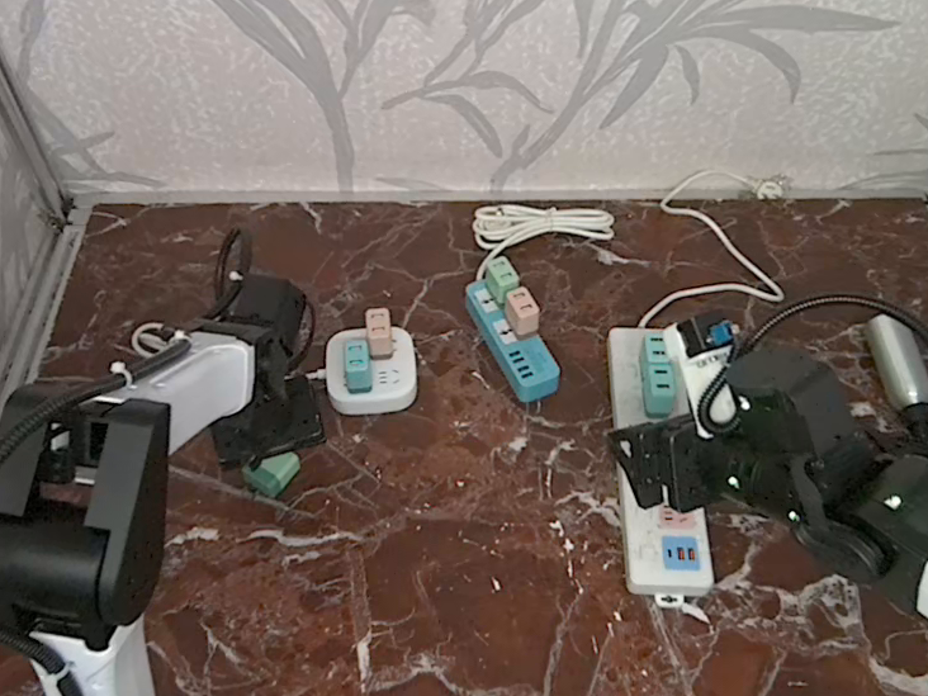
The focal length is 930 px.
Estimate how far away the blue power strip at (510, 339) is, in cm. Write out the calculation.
Edge pixels: (477, 280), (543, 398)
Physical size ~ 16.4 cm
Apparent size = sqrt((543 - 477)**2 + (398 - 280)**2) = 135 px
Distance = focal length * physical size / apparent size = 930 * 16.4 / 135 = 113.0 cm
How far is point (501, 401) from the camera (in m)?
1.054
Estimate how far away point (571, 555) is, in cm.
93.2
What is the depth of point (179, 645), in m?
0.877
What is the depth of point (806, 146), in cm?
124.0
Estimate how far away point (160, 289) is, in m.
1.158
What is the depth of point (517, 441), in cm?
102.0
